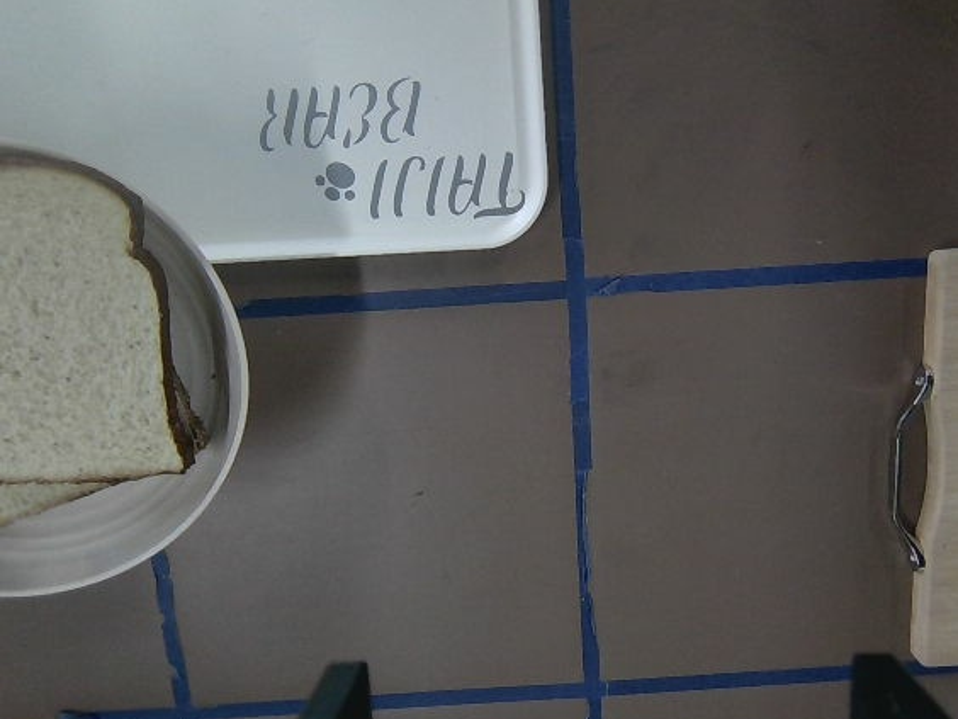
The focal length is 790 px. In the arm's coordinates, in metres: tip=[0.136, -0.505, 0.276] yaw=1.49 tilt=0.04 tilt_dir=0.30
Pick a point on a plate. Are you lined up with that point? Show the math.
Plate: at (85, 543)
Spot straight below the gripper: (562, 420)
Offset right in the image ≈ -0.252 m
Offset up in the image ≈ -0.053 m
Image right, in the arm's axes = (cos(yaw), sin(yaw)) = (cos(1.49), sin(1.49)) = (0.081, 0.997)
Image up, in the arm's axes = (-sin(yaw), cos(yaw)) = (-0.997, 0.081)
Move = offset right · image right + offset up · image up = -0.252 · (0.081, 0.997) + (-0.053) · (-0.997, 0.081) = (0.032, -0.256) m
Target = tip + move = (0.136, -0.505) + (0.032, -0.256) = (0.168, -0.761) m
Distance to move = √(0.032² + (-0.256)²) = 0.258 m
Lined up (within 0.02 m)? 0.258 ≥ 0.02, so no
